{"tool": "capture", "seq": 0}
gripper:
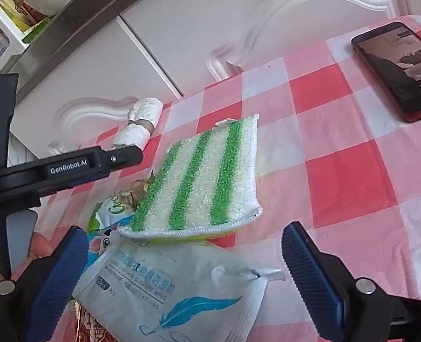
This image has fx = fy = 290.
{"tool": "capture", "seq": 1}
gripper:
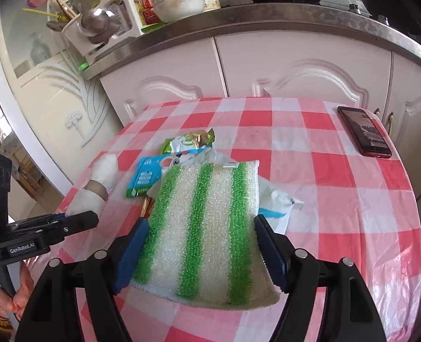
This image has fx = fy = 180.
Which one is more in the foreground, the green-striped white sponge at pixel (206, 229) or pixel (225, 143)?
green-striped white sponge at pixel (206, 229)
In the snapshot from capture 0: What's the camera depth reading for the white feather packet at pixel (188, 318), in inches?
6
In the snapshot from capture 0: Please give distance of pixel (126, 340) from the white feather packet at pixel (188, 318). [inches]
2
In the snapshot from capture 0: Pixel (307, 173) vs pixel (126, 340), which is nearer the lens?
pixel (126, 340)
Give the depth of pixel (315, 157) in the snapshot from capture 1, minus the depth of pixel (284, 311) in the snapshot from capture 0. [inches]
2
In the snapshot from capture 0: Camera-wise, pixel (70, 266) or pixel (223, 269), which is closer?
pixel (70, 266)
